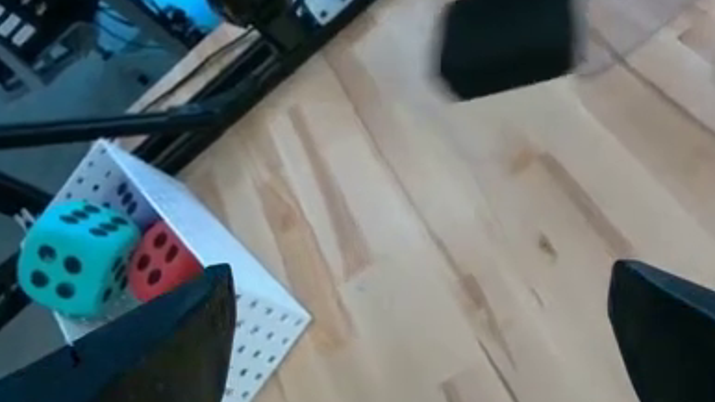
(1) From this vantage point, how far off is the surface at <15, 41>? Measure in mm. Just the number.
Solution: 1690
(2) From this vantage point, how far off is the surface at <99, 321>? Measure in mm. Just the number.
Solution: 565
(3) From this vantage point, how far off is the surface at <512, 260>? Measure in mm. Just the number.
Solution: 467
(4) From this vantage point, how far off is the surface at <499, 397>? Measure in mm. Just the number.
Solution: 430
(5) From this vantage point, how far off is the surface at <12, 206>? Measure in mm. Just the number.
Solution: 699
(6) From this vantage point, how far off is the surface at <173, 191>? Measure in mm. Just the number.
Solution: 656
